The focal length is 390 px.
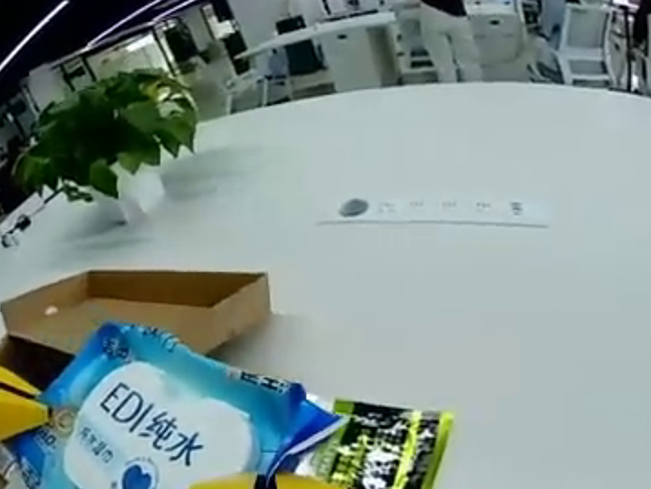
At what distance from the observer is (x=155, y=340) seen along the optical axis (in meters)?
0.173

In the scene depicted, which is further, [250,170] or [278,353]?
[250,170]

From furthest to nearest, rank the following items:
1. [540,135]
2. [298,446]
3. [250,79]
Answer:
[250,79] → [540,135] → [298,446]

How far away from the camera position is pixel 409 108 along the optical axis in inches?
30.61

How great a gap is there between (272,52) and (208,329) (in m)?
4.936

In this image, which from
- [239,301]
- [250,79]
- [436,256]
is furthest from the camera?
[250,79]

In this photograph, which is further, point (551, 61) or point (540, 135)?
point (551, 61)

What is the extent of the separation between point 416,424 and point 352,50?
3.029m

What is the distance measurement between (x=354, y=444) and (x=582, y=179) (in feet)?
1.527

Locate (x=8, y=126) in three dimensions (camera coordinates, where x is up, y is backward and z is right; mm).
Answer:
(2210, -4478, -4961)

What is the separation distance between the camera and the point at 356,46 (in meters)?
2.739

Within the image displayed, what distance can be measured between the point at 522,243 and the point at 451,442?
0.237 meters

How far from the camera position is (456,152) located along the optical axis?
575 mm

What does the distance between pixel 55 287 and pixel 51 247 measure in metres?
0.457

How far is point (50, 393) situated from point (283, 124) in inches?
32.20

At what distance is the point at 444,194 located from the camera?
490 millimetres

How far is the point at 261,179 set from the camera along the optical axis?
0.662 meters

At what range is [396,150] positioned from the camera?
62.6 centimetres

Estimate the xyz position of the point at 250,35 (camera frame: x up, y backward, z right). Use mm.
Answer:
(3103, -4977, -950)

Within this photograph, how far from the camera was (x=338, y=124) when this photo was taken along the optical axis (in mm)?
792

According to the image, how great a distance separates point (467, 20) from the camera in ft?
7.038

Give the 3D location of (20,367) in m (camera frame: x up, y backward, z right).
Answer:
(-0.139, -0.343, -0.370)

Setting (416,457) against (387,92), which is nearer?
(416,457)
